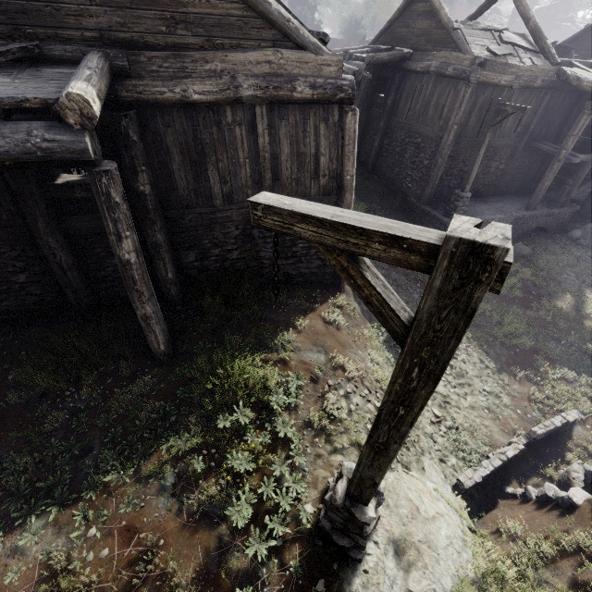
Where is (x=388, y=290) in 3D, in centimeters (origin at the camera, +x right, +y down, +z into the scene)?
(63, -3, 200)

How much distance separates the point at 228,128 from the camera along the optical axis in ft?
20.4

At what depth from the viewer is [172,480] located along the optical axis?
4.77 meters

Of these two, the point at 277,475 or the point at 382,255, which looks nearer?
the point at 382,255

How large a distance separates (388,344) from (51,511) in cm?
859

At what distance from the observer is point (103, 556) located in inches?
158

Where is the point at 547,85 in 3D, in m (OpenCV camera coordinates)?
(11.59, -9.71, 13.66)

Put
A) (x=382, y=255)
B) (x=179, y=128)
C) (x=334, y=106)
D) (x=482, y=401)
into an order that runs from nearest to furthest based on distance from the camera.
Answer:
1. (x=382, y=255)
2. (x=179, y=128)
3. (x=334, y=106)
4. (x=482, y=401)

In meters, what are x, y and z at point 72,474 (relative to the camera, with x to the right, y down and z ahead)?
(-3.61, 2.88, 4.78)

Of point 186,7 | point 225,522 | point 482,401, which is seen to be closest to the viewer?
point 225,522

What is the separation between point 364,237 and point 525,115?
61.4 ft

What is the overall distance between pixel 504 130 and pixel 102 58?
56.2 ft

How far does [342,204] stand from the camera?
25.9ft

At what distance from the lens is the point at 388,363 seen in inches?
349

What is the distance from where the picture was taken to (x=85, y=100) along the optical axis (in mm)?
3758

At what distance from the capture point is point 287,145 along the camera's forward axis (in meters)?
6.72

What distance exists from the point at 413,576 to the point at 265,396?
11.4 ft

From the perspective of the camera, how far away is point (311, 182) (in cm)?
740

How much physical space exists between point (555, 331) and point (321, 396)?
11.1 metres

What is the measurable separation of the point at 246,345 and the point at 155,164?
14.6ft

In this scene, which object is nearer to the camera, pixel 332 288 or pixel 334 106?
pixel 334 106

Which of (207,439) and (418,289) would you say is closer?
(207,439)

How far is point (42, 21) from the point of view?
15.7 ft
